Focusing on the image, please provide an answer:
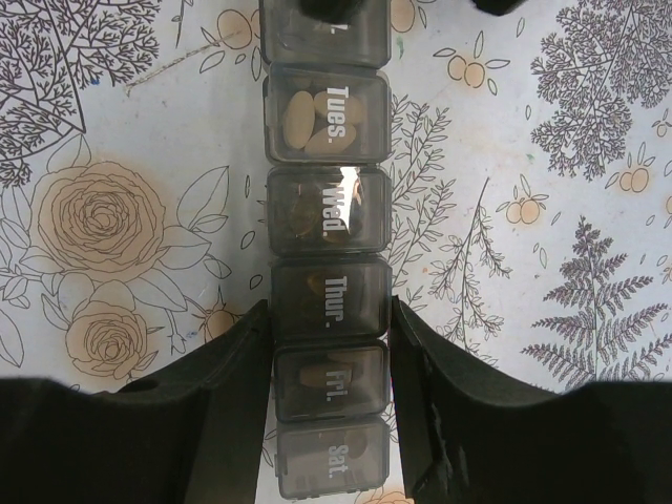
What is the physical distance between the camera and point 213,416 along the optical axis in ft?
0.238

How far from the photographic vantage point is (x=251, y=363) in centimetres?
10.2

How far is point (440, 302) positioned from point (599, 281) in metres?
0.081

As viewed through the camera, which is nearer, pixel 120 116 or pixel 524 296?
pixel 120 116

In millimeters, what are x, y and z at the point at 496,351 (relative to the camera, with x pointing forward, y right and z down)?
(180, 70, 42)

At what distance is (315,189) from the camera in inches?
4.94

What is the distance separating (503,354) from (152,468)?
0.526ft

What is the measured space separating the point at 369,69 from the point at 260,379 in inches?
3.80

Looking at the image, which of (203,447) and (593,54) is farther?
(593,54)

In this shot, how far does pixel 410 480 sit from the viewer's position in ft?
0.344

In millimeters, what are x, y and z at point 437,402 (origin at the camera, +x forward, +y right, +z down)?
(77, 19, 27)

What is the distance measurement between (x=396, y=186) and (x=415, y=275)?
0.119 ft

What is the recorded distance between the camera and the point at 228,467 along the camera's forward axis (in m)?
0.082

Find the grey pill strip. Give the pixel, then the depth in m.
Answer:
(330, 222), 0.128 m

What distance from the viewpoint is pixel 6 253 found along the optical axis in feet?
0.427

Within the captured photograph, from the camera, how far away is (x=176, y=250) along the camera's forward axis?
5.62 inches

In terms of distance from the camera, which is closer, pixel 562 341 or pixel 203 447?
pixel 203 447

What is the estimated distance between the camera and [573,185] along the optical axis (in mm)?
178
